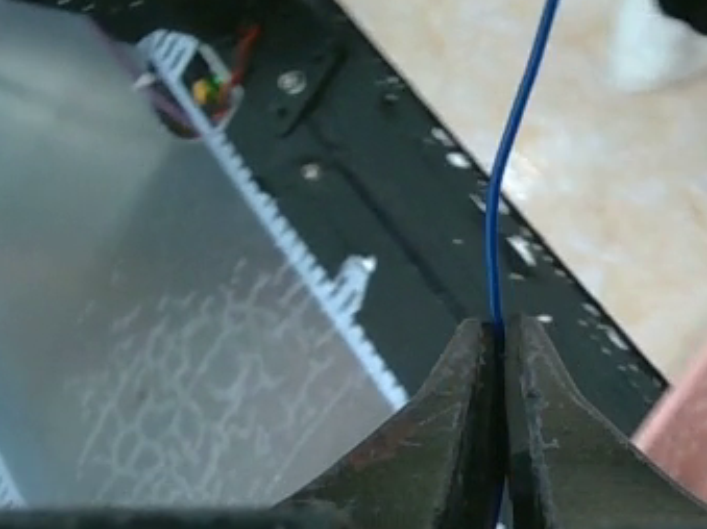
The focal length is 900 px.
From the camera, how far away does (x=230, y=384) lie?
1.942ft

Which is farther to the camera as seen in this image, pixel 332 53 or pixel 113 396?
pixel 113 396

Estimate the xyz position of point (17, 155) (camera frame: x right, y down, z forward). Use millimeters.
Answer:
(-254, -86, 753)

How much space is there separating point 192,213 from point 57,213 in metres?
0.155

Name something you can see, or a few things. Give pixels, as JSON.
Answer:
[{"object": "cable", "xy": [539, 51]}]

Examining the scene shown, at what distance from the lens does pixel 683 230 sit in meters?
0.388

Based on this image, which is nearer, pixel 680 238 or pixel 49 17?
pixel 680 238

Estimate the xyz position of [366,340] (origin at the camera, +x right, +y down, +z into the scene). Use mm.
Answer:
(9, 42, 514)

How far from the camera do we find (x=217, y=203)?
595 millimetres

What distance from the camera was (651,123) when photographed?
396 mm

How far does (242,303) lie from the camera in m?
0.582

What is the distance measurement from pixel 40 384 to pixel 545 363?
2.218 ft

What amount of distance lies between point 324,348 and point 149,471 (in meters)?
0.188

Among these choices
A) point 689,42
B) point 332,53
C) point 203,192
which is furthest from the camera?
point 203,192

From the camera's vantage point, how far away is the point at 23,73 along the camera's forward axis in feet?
2.442

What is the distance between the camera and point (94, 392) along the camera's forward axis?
27.19 inches

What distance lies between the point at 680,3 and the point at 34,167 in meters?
0.545

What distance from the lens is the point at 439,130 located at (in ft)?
1.573
